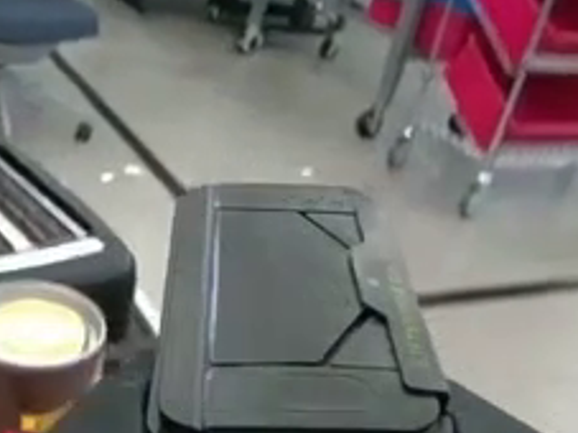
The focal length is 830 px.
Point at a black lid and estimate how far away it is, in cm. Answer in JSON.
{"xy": [294, 362], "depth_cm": 8.5}
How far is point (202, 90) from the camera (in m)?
3.660
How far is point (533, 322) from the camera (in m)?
2.442
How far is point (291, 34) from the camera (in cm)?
473.9
